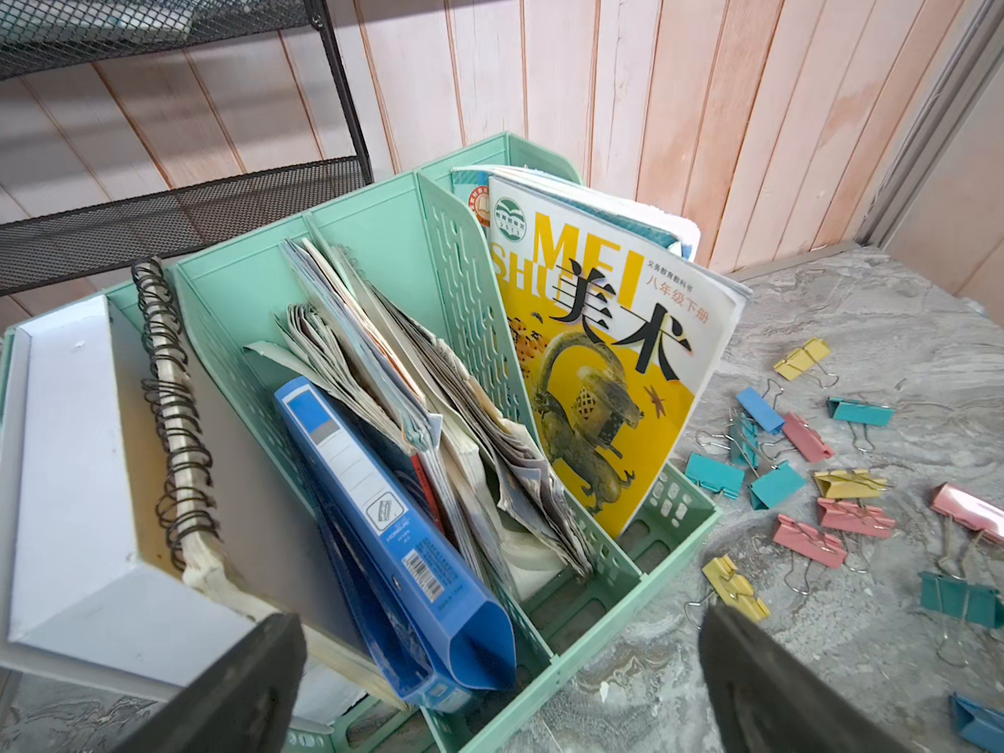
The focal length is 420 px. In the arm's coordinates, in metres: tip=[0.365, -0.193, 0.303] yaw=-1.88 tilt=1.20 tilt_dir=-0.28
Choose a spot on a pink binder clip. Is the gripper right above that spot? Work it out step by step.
Pink binder clip: at (844, 516)
Where the gripper would land: (534, 739)
Offset right in the image ≈ 0.285 m
Offset up in the image ≈ 0.145 m
Image right, in the arm's axes = (cos(yaw), sin(yaw)) = (cos(-1.88), sin(-1.88)) = (-0.304, -0.953)
Image up, in the arm's axes = (-sin(yaw), cos(yaw)) = (0.953, -0.304)
Move = offset right · image right + offset up · image up = 0.285 · (-0.304, -0.953) + 0.145 · (0.953, -0.304) = (0.052, -0.316) m
Target = tip + move = (0.365, -0.193) + (0.052, -0.316) = (0.417, -0.509) m
Distance to move = √(0.052² + (-0.316)²) = 0.320 m
Lined up (within 0.02 m)? 0.320 ≥ 0.02, so no
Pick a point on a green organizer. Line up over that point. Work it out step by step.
Green organizer: at (413, 239)
Where the gripper would land: (534, 739)
Offset right in the image ≈ -0.071 m
Offset up in the image ≈ 0.265 m
Image right, in the arm's axes = (cos(yaw), sin(yaw)) = (cos(-1.88), sin(-1.88)) = (-0.304, -0.953)
Image up, in the arm's axes = (-sin(yaw), cos(yaw)) = (0.953, -0.304)
Move = offset right · image right + offset up · image up = -0.071 · (-0.304, -0.953) + 0.265 · (0.953, -0.304) = (0.274, -0.013) m
Target = tip + move = (0.365, -0.193) + (0.274, -0.013) = (0.639, -0.206) m
Distance to move = √(0.274² + (-0.013)²) = 0.274 m
Lined up before the move (within 0.02 m)? 0.274 ≥ 0.02, so no
